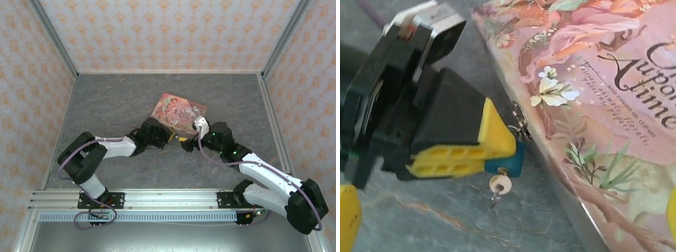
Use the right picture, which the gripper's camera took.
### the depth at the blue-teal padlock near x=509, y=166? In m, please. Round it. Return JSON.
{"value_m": 0.20}

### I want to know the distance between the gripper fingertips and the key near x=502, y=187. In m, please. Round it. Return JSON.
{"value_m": 0.12}

